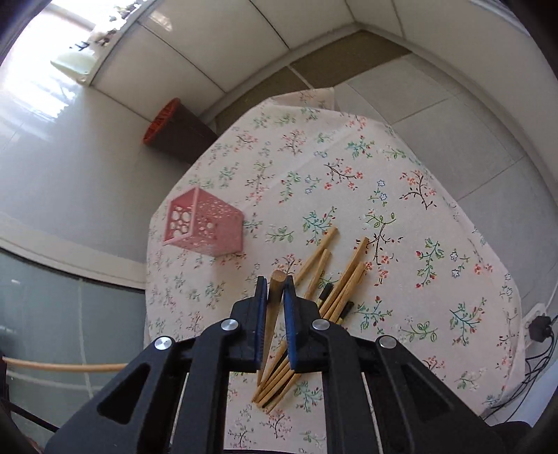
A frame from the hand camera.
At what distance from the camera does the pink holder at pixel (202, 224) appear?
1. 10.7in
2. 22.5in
1. 10.7in
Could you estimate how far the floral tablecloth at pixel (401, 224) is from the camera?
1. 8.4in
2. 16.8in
1. 8.4in
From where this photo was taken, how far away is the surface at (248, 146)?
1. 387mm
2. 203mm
1. 387mm
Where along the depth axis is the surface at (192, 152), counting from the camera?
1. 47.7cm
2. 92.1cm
2. 92.1cm
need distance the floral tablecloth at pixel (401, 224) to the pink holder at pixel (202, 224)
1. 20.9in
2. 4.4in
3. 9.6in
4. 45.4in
3. 9.6in
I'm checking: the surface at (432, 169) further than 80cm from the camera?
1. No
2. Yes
1. No
